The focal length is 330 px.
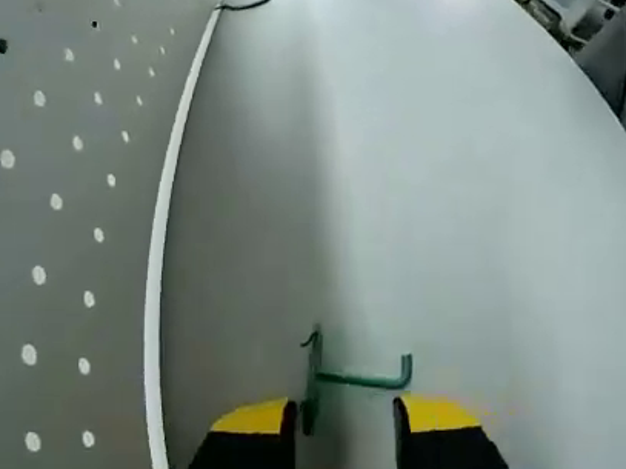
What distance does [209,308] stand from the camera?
0.142 metres

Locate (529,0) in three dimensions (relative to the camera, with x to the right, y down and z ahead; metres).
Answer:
(1.389, -1.606, 1.380)

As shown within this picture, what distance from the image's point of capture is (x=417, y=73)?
200mm

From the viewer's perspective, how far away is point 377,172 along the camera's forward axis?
0.165m

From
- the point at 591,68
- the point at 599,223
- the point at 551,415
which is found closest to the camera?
the point at 551,415

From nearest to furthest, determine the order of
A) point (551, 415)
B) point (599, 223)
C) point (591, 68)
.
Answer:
1. point (551, 415)
2. point (599, 223)
3. point (591, 68)

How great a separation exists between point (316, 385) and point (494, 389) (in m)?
0.078

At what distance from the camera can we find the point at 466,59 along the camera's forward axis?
20.8 cm

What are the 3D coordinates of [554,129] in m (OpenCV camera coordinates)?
(0.165, -0.076, 0.172)

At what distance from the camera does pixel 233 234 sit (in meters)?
0.158

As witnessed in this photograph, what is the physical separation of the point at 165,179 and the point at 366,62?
15.7 cm

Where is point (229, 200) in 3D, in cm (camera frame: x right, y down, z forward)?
(-4.4, -1.8, 16.6)

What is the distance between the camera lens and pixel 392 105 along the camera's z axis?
0.187 meters

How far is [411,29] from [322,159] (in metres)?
0.165

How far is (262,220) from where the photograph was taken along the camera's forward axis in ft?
0.523

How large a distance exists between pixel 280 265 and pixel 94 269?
0.082 m

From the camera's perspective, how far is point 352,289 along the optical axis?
0.459ft

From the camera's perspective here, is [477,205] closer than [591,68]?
Yes

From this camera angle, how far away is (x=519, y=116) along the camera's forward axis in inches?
7.01

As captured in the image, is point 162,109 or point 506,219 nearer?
point 506,219

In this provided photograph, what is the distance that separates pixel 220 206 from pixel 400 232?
92 mm

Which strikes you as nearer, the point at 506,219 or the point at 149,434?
the point at 149,434

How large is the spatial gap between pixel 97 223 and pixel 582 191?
0.255 meters
